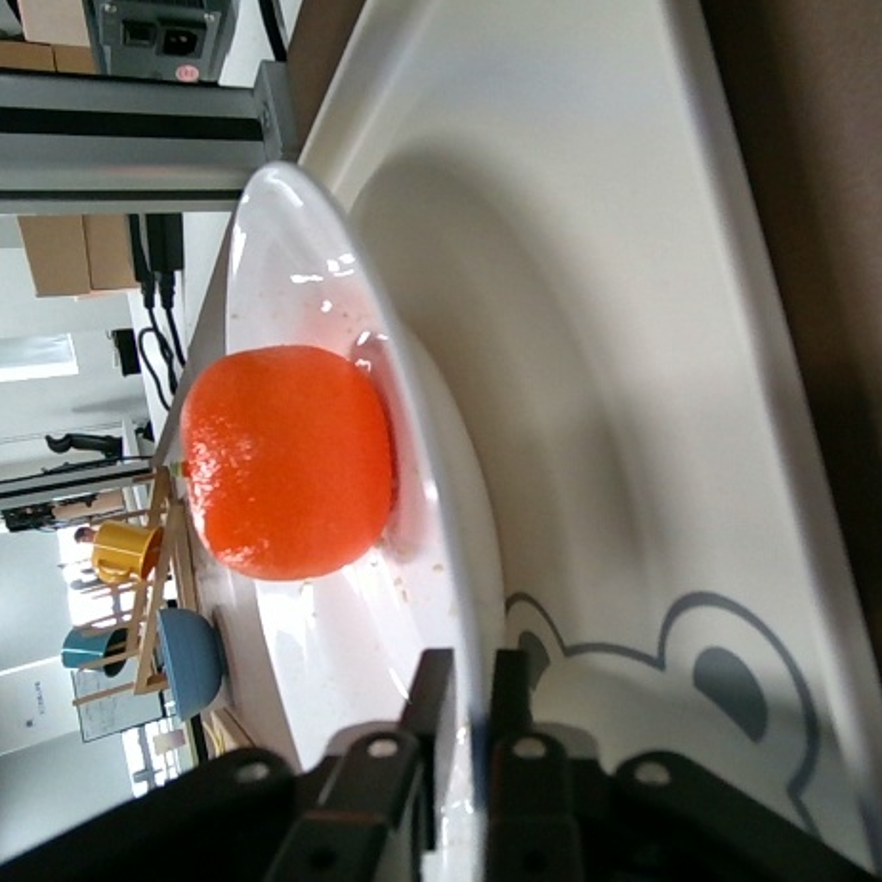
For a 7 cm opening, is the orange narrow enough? yes
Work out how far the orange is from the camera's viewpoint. 18.9 cm
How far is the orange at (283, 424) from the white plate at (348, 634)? 11.0 cm
